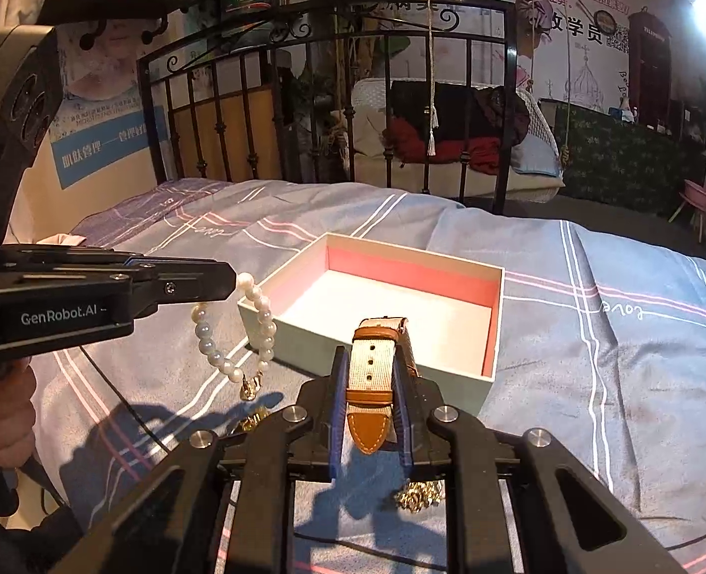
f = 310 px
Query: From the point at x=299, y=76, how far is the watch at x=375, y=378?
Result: 239.0 cm
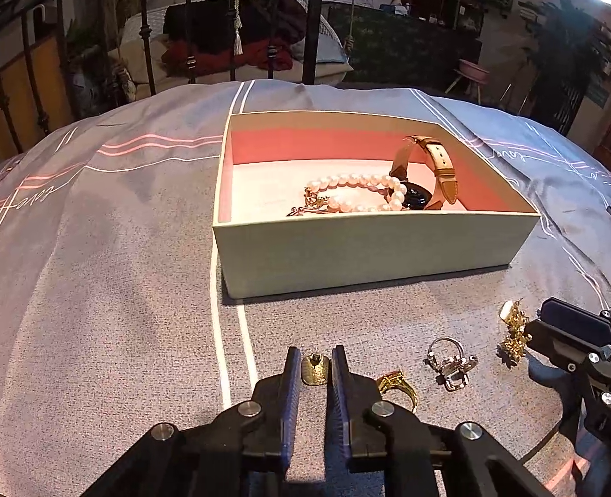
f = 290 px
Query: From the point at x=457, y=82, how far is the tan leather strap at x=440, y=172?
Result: 307.4 cm
